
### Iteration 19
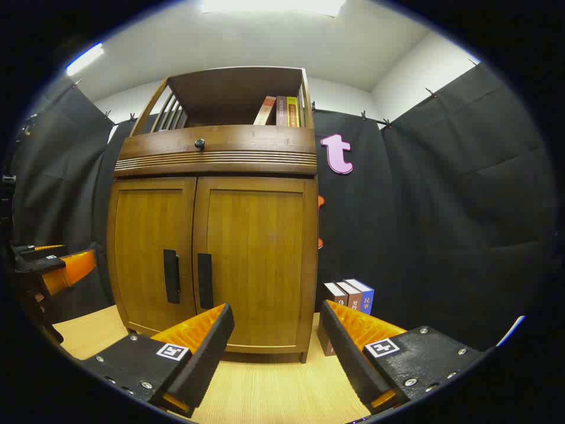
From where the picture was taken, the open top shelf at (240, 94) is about 69.2cm away.

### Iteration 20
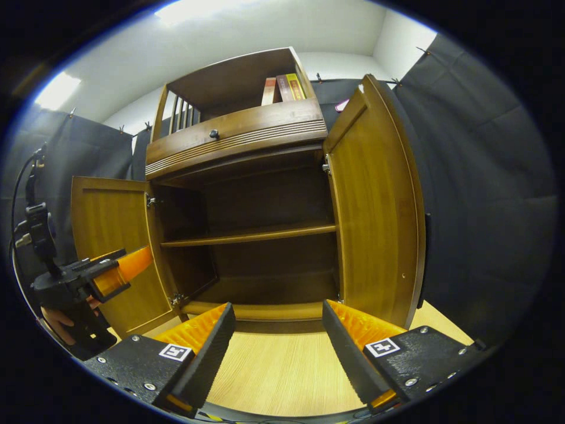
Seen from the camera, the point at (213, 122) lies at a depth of 52.0cm.
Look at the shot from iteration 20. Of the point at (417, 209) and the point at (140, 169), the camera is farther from the point at (140, 169).
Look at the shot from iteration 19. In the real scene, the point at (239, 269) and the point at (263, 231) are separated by 11.1cm, point to point.
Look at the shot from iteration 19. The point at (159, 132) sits 42.4cm from the camera.
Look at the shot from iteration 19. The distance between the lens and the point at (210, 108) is 76.2cm.
